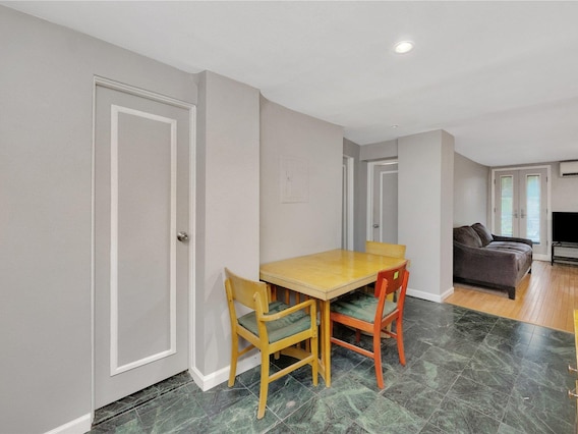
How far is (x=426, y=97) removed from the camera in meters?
2.42

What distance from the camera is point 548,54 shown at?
1680mm

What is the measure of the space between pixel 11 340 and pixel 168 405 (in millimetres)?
940

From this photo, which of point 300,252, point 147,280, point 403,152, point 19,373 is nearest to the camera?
point 19,373

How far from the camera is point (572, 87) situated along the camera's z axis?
6.95ft

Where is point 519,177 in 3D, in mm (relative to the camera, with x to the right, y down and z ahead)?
(5575, -947, 6307)

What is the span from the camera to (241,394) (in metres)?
1.90

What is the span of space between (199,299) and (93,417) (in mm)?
858

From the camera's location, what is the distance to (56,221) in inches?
60.8

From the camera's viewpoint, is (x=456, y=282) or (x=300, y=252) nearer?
(x=300, y=252)

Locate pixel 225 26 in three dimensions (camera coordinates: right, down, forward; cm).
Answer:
(-35, -106, 153)

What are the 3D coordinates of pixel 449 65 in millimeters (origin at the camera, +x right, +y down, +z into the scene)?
(1130, -1063, 1860)

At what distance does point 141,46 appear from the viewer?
1.73 m

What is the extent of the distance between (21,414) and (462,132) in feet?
15.6

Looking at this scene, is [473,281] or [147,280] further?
[473,281]

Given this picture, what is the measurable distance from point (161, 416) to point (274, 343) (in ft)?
2.70

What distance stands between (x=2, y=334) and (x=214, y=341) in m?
1.11

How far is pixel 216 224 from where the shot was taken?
2009mm

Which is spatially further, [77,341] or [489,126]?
[489,126]

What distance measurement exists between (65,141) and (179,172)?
654 mm

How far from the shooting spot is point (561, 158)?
5320mm

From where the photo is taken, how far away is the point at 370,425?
1586mm

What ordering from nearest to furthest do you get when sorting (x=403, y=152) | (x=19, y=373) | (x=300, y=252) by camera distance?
(x=19, y=373) < (x=300, y=252) < (x=403, y=152)
